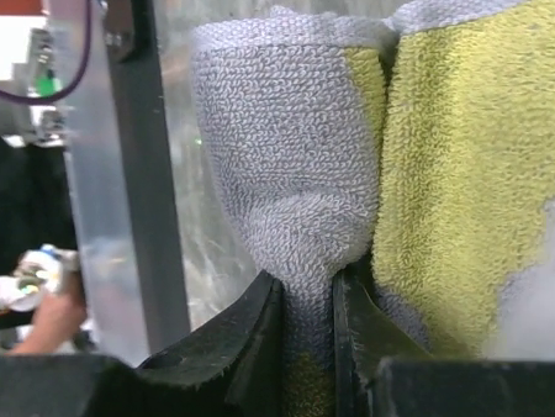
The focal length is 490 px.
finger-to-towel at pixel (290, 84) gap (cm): 5.9
